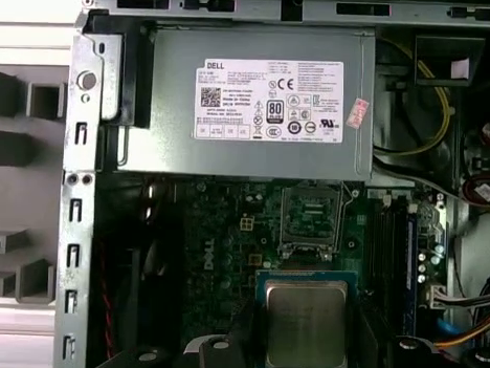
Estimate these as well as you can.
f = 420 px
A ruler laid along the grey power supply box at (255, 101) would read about 0.114 m.
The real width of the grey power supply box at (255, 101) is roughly 0.078 m.
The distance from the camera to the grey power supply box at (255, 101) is 0.216 m.
